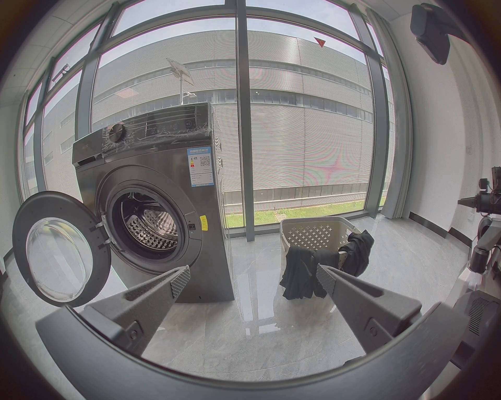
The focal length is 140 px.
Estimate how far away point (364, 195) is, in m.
1.32
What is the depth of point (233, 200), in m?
1.08
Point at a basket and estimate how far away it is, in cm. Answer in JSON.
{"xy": [321, 232], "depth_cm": 70.2}
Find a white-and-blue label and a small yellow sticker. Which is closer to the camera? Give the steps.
White-and-blue label: at (199, 156), depth ≈ 35.1 cm
Small yellow sticker: at (202, 217), depth ≈ 41.1 cm
Compare the depths: 35.1 < 41.1
Closer to the camera: white-and-blue label
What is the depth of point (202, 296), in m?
0.54
